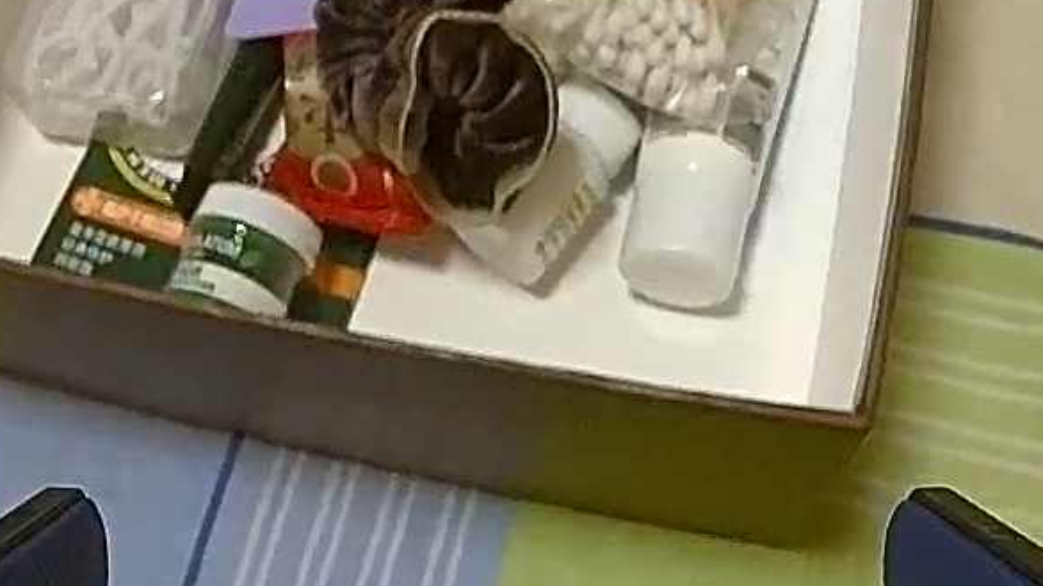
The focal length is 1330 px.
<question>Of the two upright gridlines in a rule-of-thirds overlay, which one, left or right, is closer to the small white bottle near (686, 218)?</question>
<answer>Right</answer>
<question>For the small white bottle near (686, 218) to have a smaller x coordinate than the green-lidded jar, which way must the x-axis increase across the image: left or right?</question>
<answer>Left</answer>
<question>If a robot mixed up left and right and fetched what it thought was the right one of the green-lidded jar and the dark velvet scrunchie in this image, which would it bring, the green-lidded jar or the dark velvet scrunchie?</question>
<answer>The green-lidded jar</answer>
